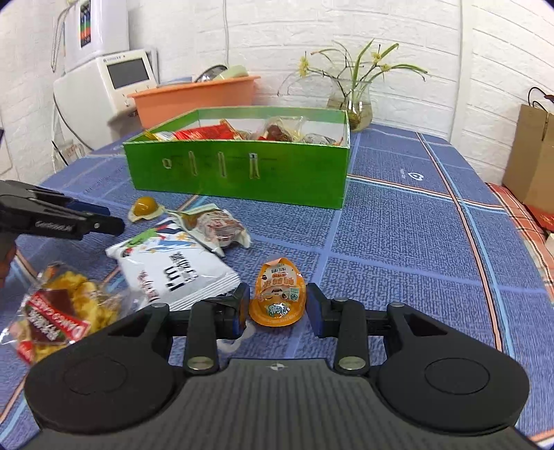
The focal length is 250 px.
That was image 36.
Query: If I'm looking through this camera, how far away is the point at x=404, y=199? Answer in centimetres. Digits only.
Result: 28.9
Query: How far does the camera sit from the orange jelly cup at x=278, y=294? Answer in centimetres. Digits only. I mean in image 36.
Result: 13.6
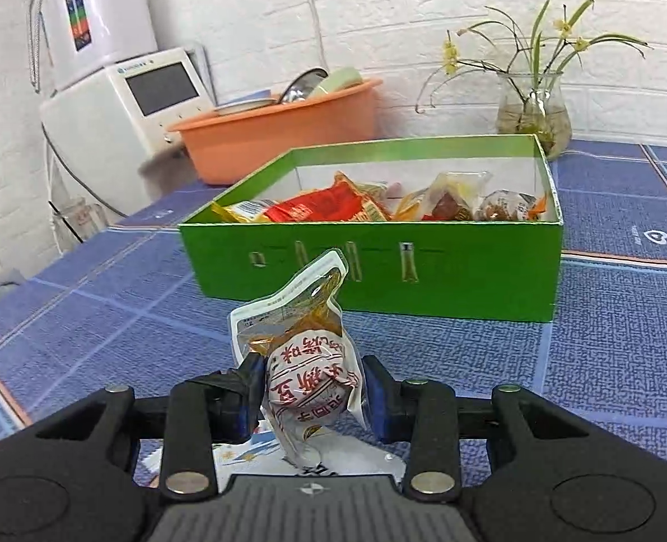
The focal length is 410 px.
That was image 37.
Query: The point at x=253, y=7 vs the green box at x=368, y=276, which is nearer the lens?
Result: green box at x=368, y=276
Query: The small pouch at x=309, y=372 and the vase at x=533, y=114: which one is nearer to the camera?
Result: small pouch
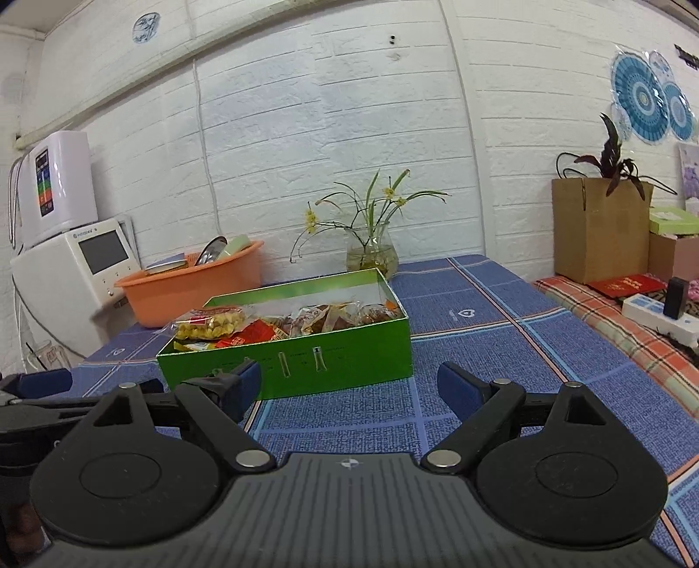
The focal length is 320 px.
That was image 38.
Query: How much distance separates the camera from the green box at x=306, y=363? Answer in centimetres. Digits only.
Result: 32.2
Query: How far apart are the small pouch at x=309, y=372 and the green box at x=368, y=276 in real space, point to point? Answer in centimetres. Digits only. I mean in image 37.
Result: 15.0
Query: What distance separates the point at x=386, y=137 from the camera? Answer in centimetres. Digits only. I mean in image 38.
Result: 72.3
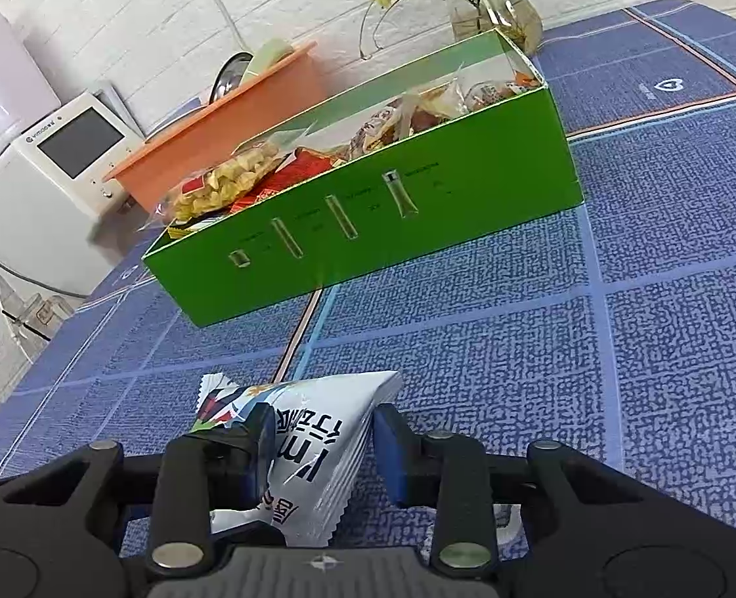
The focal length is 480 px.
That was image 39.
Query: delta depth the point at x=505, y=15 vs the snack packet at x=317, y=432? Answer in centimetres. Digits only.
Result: 35.4
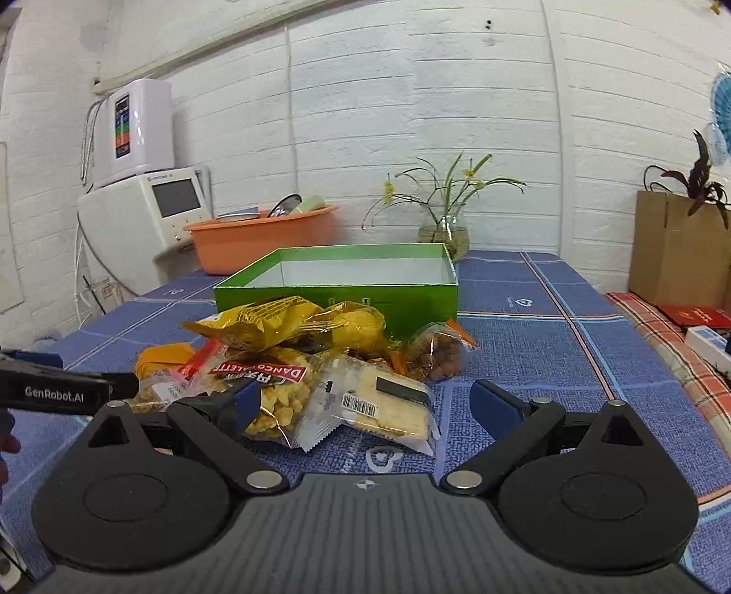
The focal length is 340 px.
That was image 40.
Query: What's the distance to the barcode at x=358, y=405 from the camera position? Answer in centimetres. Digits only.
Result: 21.9
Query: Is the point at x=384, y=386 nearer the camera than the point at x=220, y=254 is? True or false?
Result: true
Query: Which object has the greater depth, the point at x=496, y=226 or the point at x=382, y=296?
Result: point at x=496, y=226
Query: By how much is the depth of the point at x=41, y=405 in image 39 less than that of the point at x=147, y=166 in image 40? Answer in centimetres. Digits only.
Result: 33.1
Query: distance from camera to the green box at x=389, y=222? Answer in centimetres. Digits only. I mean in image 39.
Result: 27.2
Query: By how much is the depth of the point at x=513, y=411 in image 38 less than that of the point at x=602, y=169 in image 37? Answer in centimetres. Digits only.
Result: 37.6
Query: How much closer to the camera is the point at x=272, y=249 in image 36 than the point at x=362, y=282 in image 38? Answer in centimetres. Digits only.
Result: 29.7
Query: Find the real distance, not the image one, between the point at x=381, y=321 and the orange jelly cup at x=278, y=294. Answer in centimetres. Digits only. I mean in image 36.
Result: 6.5
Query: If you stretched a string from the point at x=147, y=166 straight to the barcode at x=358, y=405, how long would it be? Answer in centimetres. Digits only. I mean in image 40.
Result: 89.4
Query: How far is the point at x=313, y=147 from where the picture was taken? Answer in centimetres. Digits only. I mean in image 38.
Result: 73.7
